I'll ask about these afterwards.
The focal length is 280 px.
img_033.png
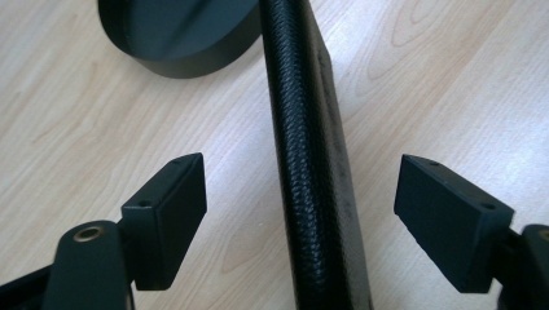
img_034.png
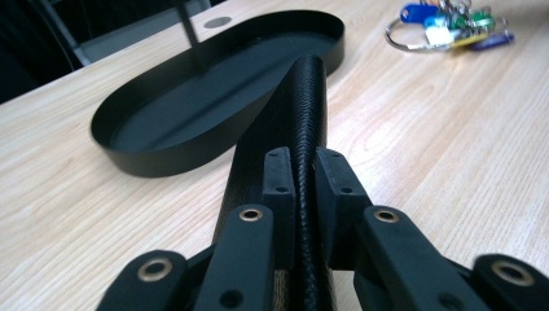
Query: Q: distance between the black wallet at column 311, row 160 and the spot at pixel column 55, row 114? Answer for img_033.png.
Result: 28.5 cm.
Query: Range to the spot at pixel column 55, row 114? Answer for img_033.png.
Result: 26.9 cm.
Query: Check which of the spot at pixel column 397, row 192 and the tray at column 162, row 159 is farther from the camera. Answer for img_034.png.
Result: The tray at column 162, row 159.
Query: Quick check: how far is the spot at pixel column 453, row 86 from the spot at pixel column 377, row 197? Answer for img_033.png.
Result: 9.1 cm.
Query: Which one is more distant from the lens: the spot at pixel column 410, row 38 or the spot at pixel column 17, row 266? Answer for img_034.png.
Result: The spot at pixel column 410, row 38.
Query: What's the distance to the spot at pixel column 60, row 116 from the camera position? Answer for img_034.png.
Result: 34.6 cm.
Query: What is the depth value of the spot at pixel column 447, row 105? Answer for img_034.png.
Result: 23.8 cm.
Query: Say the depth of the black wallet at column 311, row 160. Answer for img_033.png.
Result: 9.8 cm.
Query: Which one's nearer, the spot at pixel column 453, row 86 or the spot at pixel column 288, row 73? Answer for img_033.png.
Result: The spot at pixel column 288, row 73.
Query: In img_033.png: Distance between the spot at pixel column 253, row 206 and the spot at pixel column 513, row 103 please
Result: 18.3 cm.
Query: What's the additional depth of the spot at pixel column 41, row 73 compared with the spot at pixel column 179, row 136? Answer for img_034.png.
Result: 108.9 cm.
